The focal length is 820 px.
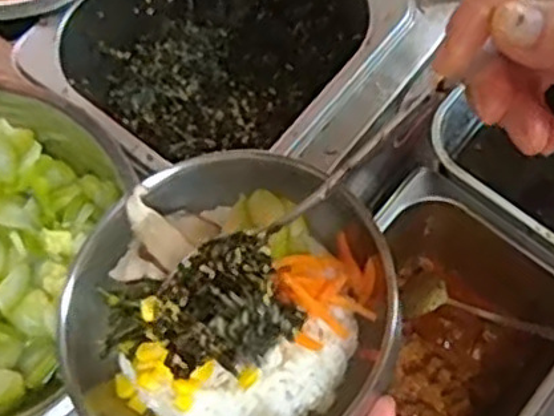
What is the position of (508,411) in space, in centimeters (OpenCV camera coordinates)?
(16.2, 14.3, 55.9)

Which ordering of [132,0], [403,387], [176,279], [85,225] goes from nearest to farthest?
[176,279] < [85,225] < [132,0] < [403,387]

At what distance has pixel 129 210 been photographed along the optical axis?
36.2 centimetres

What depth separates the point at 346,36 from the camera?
0.494 metres

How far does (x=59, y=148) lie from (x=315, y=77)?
0.515ft

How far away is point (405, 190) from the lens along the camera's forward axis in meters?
0.546

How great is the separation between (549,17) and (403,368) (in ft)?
1.236

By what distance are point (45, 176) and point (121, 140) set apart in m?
0.048

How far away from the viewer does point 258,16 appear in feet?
1.788

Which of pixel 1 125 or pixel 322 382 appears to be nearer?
pixel 322 382

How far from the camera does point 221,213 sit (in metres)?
0.361

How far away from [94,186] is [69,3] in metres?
0.109

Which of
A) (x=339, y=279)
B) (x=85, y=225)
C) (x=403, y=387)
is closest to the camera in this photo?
(x=339, y=279)

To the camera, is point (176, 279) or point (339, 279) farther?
point (339, 279)

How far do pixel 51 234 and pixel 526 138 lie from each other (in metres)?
0.249

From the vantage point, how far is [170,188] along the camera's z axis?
0.372 meters

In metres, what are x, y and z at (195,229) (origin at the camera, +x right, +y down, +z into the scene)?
(-0.035, 0.009, 0.357)

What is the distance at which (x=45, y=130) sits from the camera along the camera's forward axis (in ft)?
1.445

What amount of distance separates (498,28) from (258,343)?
0.148 metres

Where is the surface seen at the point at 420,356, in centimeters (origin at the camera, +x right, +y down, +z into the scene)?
(10.5, 10.9, 58.8)

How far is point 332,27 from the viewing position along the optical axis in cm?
50.3

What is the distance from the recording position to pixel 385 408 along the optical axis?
0.317 metres

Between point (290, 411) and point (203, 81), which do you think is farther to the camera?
point (203, 81)
